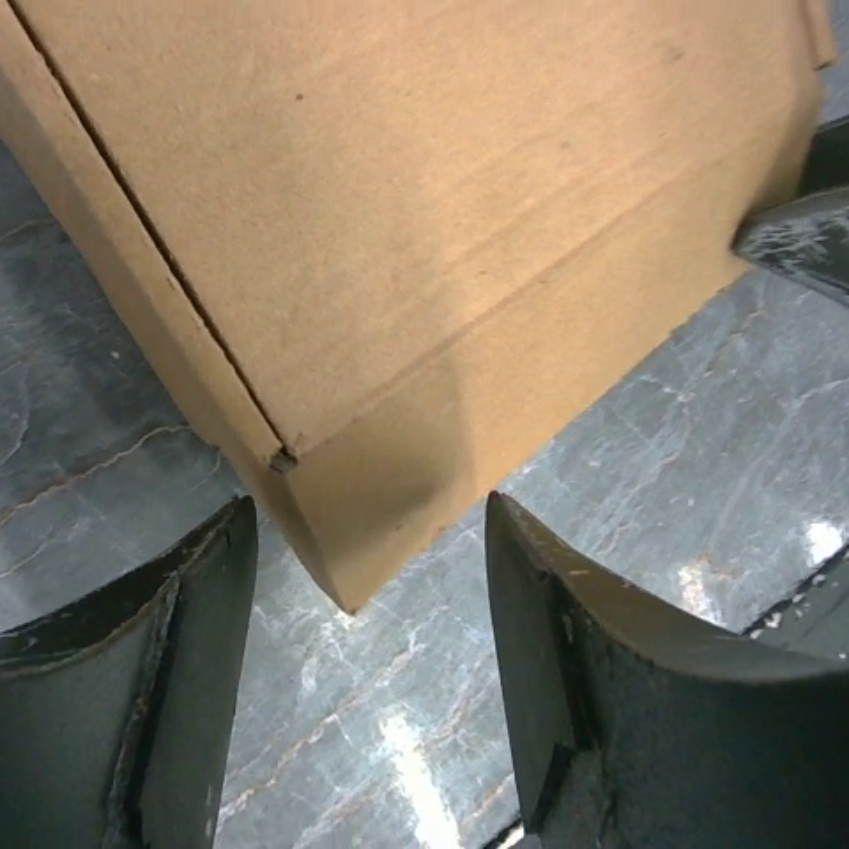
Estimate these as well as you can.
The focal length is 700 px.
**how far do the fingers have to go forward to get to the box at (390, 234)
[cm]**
2.3

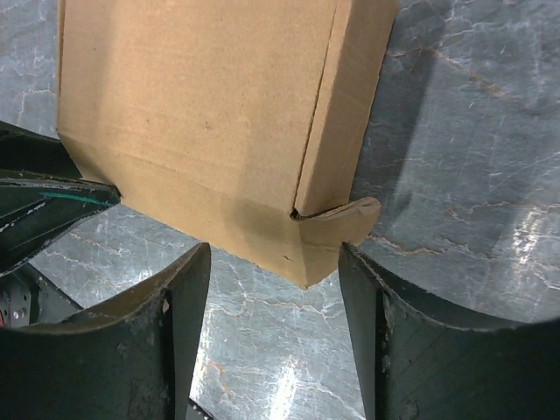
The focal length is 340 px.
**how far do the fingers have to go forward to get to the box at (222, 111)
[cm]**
3.9

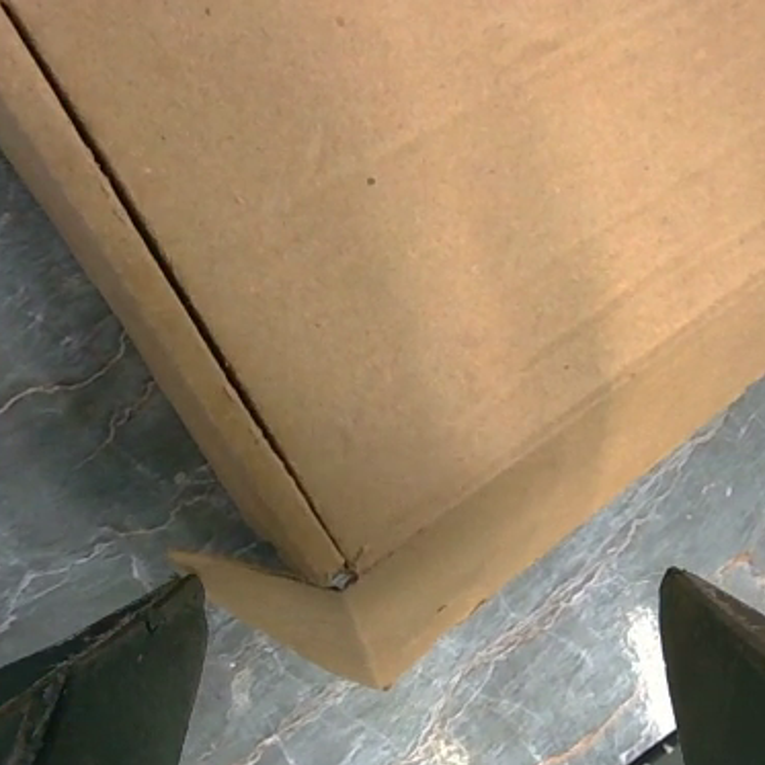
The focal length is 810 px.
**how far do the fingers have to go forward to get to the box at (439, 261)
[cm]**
2.8

